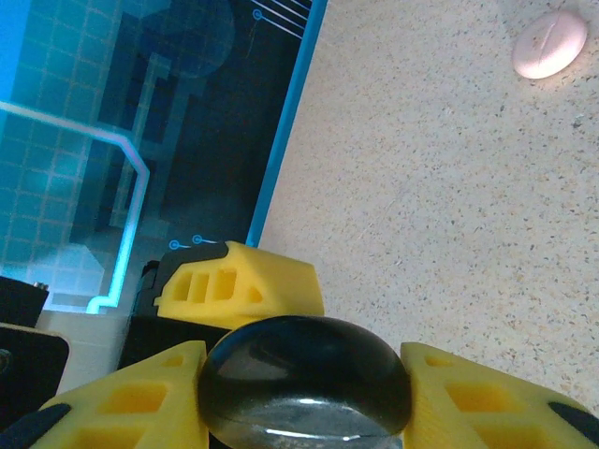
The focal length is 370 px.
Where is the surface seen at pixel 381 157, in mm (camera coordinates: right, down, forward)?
(95, -83, 432)

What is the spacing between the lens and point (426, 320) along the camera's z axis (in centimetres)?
33.4

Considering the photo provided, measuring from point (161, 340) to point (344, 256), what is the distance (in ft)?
1.087

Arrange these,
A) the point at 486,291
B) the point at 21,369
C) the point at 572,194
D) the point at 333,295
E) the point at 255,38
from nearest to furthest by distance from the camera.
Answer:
the point at 21,369 → the point at 572,194 → the point at 486,291 → the point at 333,295 → the point at 255,38

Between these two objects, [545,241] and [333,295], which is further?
[333,295]

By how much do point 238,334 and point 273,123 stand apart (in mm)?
687

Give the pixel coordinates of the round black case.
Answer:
(299,359)

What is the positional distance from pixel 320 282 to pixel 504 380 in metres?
0.415

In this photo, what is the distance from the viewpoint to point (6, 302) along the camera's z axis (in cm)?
12.5

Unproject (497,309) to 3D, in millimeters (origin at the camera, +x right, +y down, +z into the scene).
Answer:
(152, 62, 281)

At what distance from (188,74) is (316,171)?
11.71 inches

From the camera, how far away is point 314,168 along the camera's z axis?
55.6cm

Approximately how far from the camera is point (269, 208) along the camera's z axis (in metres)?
0.683

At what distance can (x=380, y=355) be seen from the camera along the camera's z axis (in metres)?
0.075

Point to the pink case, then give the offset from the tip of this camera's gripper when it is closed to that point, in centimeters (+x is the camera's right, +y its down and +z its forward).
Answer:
(549, 44), offset (18.3, -17.1, 17.5)

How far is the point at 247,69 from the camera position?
0.680m

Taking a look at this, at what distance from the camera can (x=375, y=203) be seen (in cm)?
42.4

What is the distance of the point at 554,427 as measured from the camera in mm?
56

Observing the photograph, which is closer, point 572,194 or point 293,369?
point 293,369
